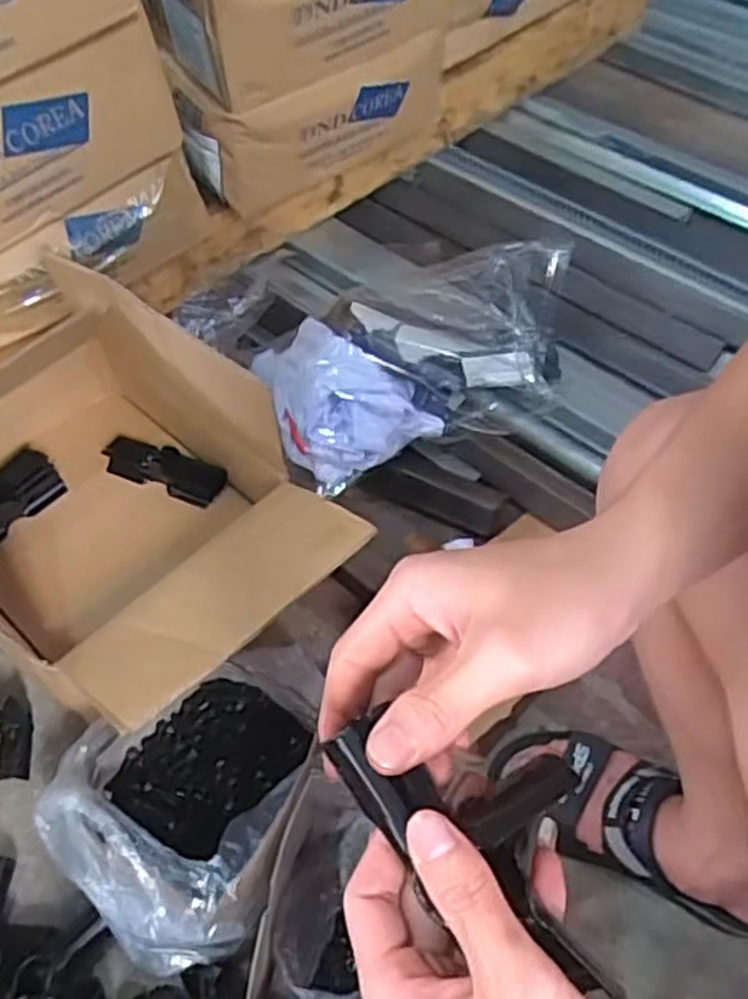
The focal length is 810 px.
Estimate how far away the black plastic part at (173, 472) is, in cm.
87.8
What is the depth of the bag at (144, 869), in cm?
69.3
